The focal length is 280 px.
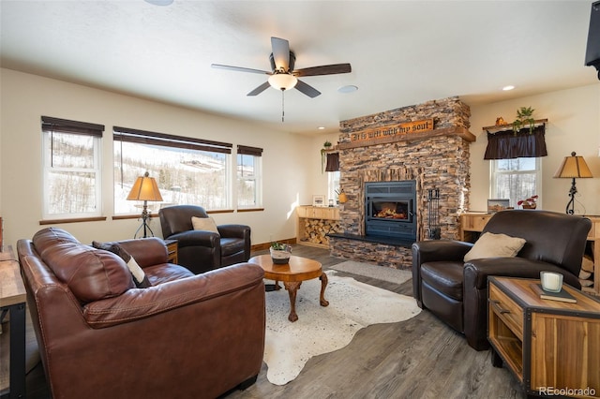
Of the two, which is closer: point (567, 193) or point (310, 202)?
point (567, 193)

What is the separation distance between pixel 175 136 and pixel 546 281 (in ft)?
15.6

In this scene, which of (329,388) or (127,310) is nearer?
(127,310)

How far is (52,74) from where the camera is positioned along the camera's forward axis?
3.24m

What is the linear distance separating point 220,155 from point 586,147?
5.52 m

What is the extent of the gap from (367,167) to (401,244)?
1.54 m

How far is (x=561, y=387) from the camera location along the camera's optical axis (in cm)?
144

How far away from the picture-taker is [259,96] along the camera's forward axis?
402 cm

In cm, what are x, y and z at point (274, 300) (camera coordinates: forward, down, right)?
(304, 111, -28)

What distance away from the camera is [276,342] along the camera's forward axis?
7.18 ft

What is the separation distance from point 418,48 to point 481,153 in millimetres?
2572

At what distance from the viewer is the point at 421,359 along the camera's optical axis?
1.99m

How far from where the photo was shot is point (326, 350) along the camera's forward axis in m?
2.08

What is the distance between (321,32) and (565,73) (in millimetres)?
3095

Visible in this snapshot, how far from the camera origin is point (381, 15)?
2.17 metres

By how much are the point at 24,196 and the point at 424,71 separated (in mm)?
4857

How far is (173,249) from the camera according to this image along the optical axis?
3.44m

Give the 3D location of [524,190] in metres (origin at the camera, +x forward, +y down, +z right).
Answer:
(4.12, -0.13, 3.35)

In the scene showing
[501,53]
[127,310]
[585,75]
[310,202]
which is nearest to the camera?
[127,310]

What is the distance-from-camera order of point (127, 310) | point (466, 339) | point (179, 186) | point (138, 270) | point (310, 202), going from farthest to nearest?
point (310, 202)
point (179, 186)
point (466, 339)
point (138, 270)
point (127, 310)

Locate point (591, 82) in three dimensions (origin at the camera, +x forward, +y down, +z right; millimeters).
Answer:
(3570, -1508, 3762)

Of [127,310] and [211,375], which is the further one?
[211,375]

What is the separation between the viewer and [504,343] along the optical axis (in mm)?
1855
